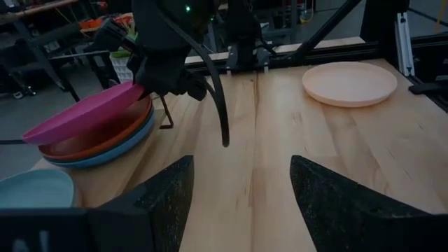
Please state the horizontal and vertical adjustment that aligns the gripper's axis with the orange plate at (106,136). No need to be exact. 20 cm left, 8 cm down.
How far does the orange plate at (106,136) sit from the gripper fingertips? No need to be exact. Approximately 31 cm.
